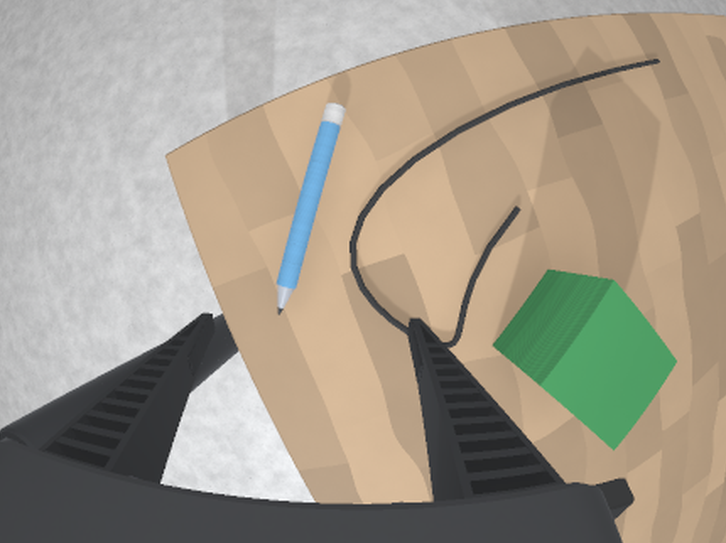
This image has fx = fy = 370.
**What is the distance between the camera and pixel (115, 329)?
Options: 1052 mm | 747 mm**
1052 mm

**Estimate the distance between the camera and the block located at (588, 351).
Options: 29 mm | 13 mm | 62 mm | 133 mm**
133 mm

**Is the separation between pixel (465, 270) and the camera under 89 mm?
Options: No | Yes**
No

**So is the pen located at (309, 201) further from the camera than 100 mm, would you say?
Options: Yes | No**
Yes

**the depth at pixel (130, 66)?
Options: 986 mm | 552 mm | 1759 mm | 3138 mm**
986 mm

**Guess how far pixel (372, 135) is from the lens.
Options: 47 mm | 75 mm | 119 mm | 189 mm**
189 mm

